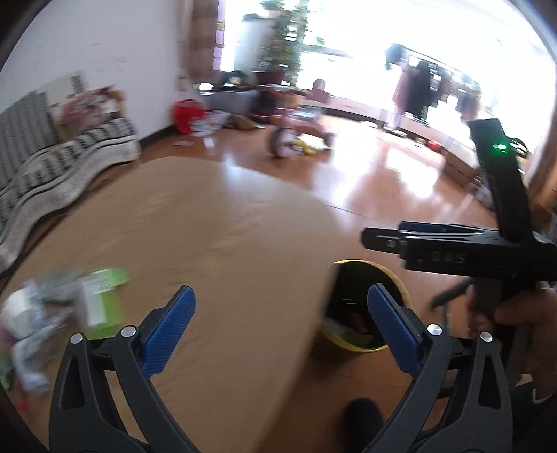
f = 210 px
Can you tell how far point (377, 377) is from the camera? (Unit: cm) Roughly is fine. It's about 49 cm away.
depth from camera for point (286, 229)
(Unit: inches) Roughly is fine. It's about 13 in away.
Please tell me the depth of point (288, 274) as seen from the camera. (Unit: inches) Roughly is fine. It's 11 in away.
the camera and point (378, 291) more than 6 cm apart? Yes.
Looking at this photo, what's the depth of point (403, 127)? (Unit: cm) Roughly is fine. Approximately 251 cm.
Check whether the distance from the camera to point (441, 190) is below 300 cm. Yes.
